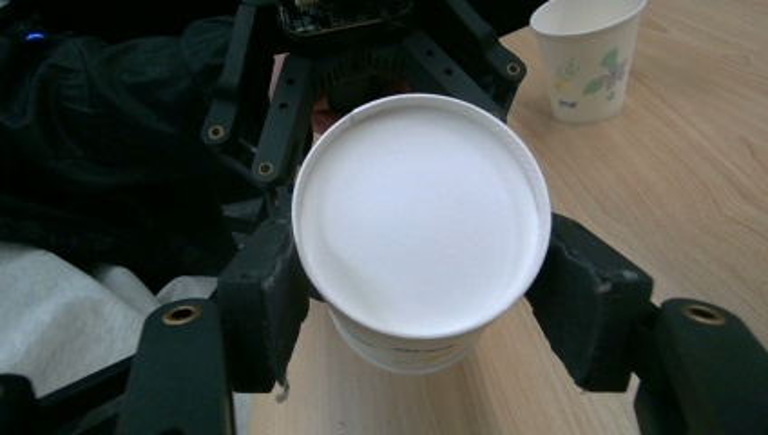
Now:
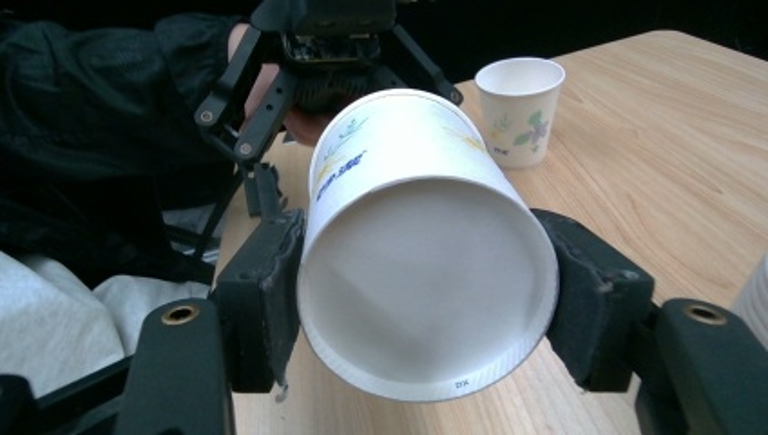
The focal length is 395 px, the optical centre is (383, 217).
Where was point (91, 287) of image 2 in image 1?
[155, 289]
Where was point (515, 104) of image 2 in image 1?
[583, 44]
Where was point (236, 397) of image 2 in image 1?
[298, 399]
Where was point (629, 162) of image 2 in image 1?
[740, 96]
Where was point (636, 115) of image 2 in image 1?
[746, 34]
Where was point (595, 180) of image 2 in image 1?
[692, 125]
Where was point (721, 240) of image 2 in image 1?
out of view
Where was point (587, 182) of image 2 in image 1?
[683, 128]
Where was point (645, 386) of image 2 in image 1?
on the gripper
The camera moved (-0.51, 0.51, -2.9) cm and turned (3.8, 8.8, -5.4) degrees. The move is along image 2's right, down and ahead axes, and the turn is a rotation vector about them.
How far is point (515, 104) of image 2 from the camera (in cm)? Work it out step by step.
Match in image 1: (583, 44)
Lens distortion: small
With the camera's turn undone = (583, 44) rotated by (-3.8, -8.8, 5.4) degrees = (521, 99)
Shift in x = 521 − 515 = 6 px, too small to triangulate
Depth by eye ≈ 31.5 cm
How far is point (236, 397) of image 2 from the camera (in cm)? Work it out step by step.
Match in image 1: (298, 399)
Lens distortion: small
With the camera's turn undone = (298, 399) rotated by (-3.8, -8.8, 5.4) degrees = (208, 430)
Shift in y = 430 − 397 = 33 px
Pixels from centre = 430 − 217 = 213 px
Depth = (focal length × move down − pixels from centre × move ahead) / shift = (395 × 0.51 − 213 × (-2.9)) / 33 = (201.45 − (-617.7)) / 33 = 819.15 / 33 = 24.8 cm
